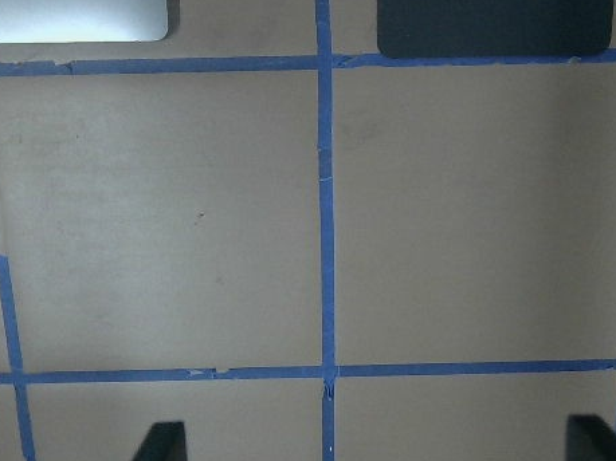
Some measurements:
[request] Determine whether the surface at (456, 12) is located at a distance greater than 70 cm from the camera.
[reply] No
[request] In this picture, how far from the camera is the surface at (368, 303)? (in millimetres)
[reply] It's 486 mm away.
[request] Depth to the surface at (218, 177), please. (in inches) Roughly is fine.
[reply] Maybe 18 in.
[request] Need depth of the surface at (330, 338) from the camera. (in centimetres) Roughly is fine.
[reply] It's 49 cm away.
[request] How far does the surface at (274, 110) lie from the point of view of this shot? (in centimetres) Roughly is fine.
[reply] Its depth is about 45 cm.
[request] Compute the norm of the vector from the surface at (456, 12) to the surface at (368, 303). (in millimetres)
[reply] That's roughly 224 mm.
